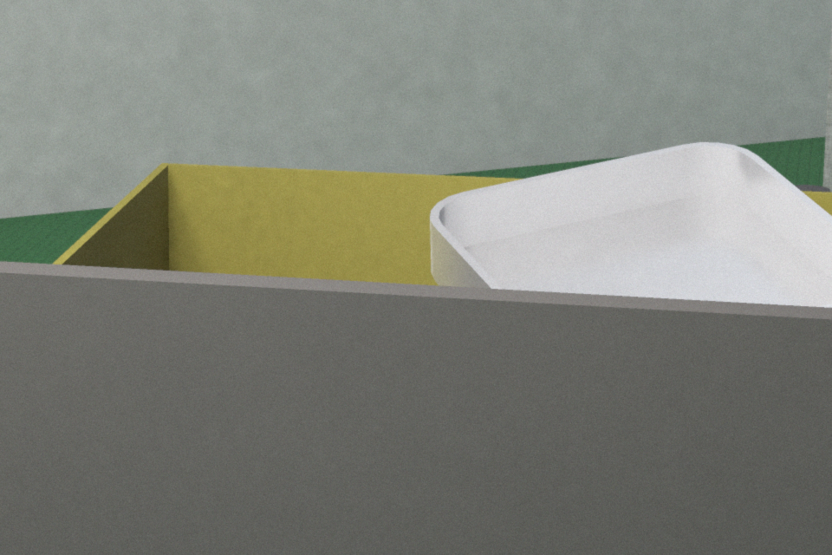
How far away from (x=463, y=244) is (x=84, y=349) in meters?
0.512

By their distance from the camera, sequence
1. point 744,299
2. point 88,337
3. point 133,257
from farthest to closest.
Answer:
point 133,257 > point 744,299 > point 88,337

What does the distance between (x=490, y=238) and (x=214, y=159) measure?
11.842 ft

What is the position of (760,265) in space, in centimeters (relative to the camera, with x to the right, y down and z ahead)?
(21.7, -0.7, 169.4)

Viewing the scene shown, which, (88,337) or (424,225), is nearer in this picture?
(88,337)

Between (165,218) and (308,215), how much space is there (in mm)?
101

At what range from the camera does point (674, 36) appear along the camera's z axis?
5.731 metres

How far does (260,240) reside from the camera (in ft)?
6.234

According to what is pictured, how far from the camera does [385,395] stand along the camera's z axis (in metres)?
1.234

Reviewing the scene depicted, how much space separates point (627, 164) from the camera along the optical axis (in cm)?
175.0

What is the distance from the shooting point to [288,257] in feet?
6.235

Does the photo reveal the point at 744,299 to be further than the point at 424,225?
No

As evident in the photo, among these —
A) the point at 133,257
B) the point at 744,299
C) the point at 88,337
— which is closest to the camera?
the point at 88,337

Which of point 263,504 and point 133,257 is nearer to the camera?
point 263,504

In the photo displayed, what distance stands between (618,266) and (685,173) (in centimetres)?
10.7

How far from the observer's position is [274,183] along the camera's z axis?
1.888 meters

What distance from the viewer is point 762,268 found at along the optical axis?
1.691 meters

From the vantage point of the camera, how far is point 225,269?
1909 millimetres

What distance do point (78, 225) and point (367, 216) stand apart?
3265 millimetres

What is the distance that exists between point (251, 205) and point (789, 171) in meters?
3.843

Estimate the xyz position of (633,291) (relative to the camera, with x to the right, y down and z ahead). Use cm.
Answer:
(13.5, 0.9, 167.0)

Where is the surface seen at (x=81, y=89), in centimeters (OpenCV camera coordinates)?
(-64.2, -36.0, 514.7)

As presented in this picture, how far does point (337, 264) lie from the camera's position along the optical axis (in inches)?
74.67
